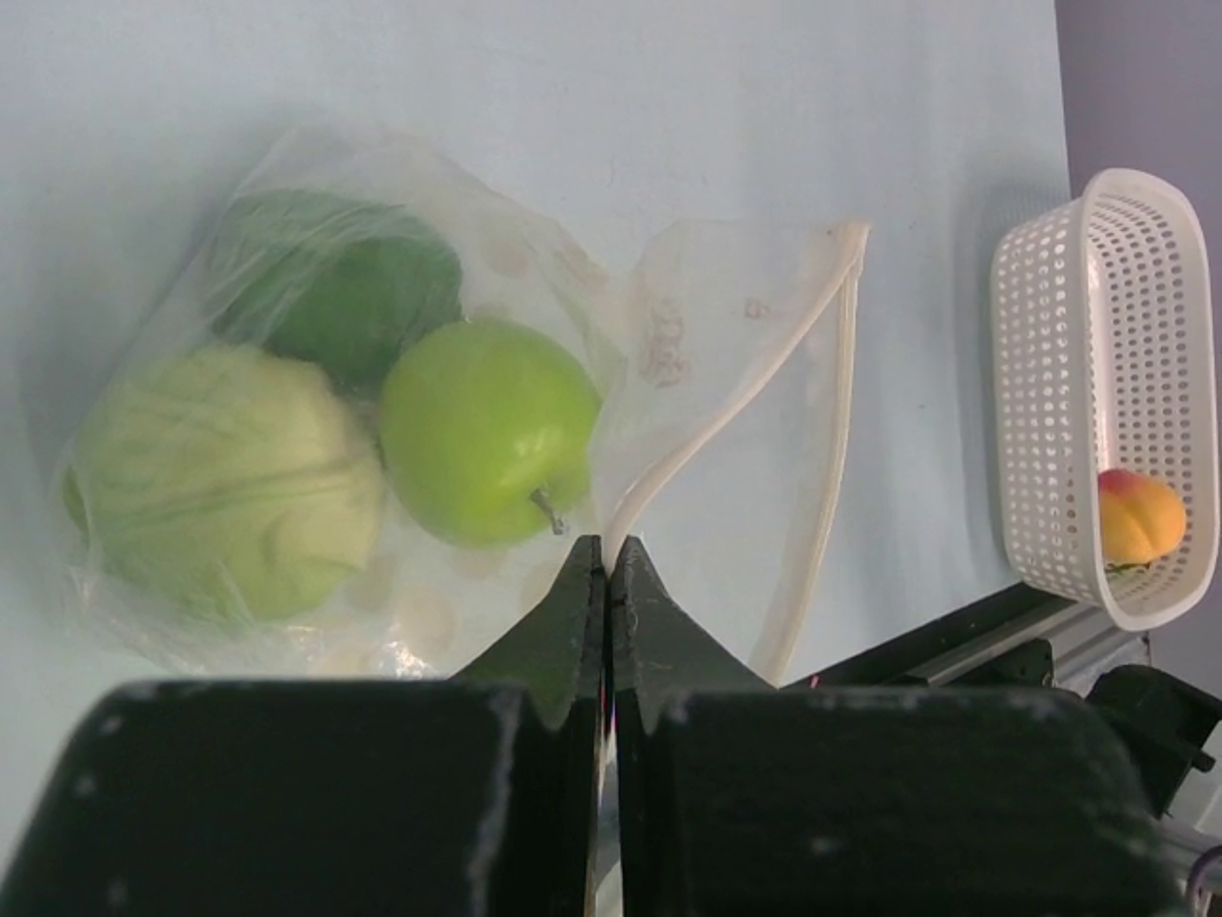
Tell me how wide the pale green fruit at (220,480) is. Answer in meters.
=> 0.095 m.
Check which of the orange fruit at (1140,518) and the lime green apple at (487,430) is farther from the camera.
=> The orange fruit.
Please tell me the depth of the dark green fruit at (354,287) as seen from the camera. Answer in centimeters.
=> 30.5 cm.
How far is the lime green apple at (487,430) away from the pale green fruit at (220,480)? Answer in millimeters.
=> 89 mm.
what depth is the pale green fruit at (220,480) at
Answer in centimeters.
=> 23.3 cm.
